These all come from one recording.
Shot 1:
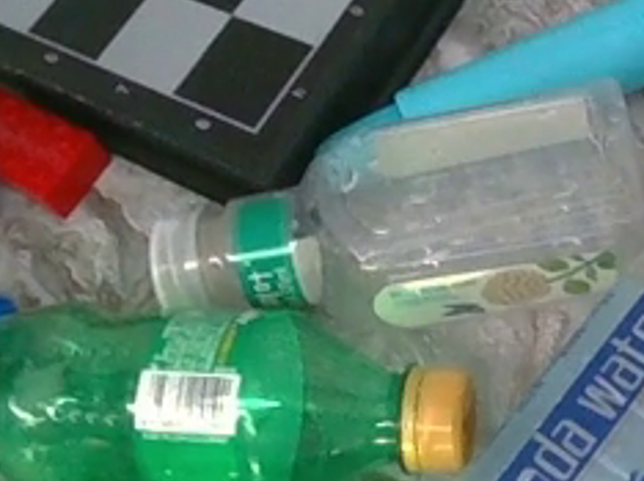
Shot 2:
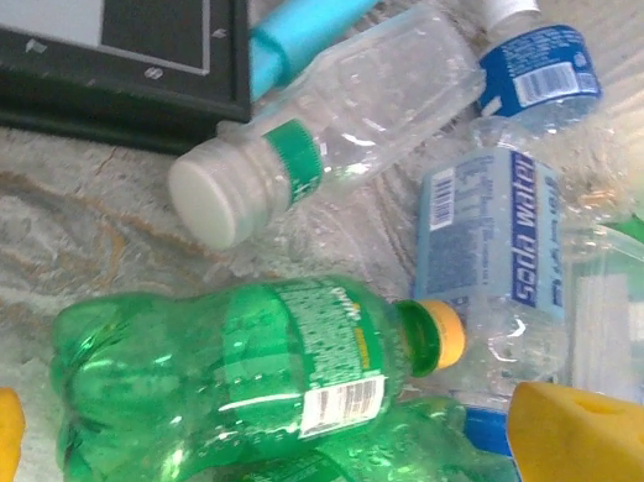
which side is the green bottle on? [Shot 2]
left
